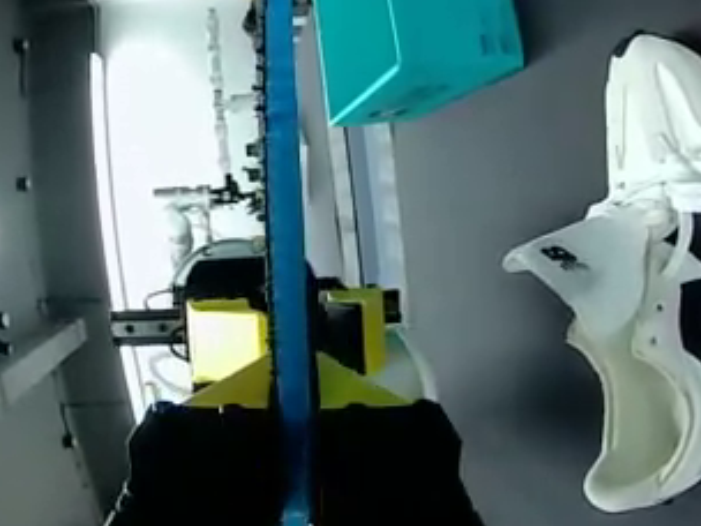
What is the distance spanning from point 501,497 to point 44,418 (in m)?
4.722

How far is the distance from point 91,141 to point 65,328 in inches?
73.83

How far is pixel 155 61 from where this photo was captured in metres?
4.181

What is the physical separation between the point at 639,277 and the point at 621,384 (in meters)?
0.080

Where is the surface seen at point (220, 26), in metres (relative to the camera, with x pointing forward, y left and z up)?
(3.953, 1.182, 2.157)

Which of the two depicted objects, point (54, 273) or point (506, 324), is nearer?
point (506, 324)

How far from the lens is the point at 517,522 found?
0.570m

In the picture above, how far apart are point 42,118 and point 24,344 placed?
7.533 feet

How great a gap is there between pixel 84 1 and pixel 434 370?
509.0 centimetres

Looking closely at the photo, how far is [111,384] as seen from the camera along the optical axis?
4566mm

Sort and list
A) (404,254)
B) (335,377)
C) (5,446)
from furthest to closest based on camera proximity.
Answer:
(5,446) → (404,254) → (335,377)

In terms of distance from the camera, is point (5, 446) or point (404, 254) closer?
point (404, 254)

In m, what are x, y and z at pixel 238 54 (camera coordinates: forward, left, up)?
(3.994, 0.997, 1.872)

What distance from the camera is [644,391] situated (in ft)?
0.796

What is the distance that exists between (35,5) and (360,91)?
5.030 m

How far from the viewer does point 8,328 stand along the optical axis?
3456mm

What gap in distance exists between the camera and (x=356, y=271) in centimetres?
140.7

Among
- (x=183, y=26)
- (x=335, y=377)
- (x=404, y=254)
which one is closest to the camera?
(x=335, y=377)

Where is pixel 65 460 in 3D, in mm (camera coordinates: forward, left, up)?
(4150, 2846, -2209)

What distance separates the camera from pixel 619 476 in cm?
23.7

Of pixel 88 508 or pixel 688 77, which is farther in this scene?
pixel 88 508

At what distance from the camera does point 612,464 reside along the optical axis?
24.7cm

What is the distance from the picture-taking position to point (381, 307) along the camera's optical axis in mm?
231
